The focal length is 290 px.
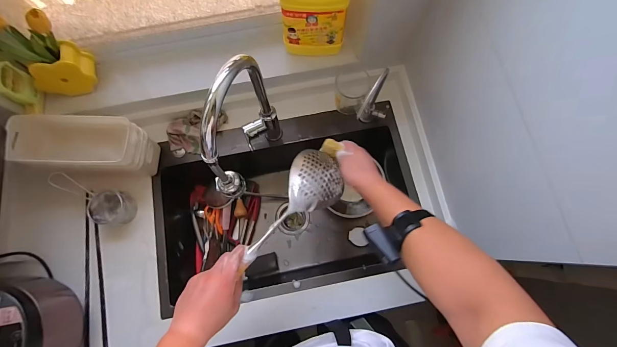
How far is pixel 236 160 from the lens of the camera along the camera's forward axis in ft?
2.998

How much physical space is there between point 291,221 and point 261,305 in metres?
0.353

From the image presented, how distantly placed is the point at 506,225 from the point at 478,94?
0.984 ft

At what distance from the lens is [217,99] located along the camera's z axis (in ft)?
1.341

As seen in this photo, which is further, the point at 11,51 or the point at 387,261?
the point at 11,51

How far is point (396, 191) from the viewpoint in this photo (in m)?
0.513

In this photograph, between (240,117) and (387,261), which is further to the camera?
(240,117)

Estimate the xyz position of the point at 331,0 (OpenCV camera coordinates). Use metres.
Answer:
(0.049, -0.366, 0.612)

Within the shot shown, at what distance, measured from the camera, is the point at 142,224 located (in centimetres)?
74.6

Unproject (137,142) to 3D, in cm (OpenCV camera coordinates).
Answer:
(-38.8, -7.1, 65.8)

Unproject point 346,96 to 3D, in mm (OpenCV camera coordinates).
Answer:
(95, -195, 735)

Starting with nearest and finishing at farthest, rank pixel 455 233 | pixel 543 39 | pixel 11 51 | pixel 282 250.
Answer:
pixel 455 233
pixel 543 39
pixel 11 51
pixel 282 250

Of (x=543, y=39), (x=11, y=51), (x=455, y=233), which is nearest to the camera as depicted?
(x=455, y=233)

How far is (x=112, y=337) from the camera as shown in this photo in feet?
2.239

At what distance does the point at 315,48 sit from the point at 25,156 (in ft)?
2.404

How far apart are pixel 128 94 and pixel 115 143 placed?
259 millimetres

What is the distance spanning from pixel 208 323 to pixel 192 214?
519 mm

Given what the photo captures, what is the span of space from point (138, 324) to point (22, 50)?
0.656 meters

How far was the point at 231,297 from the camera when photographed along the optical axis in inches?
18.56

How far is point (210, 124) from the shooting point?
41.3 centimetres

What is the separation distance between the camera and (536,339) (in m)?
0.280

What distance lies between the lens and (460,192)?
0.743 metres

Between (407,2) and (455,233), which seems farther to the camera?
(407,2)
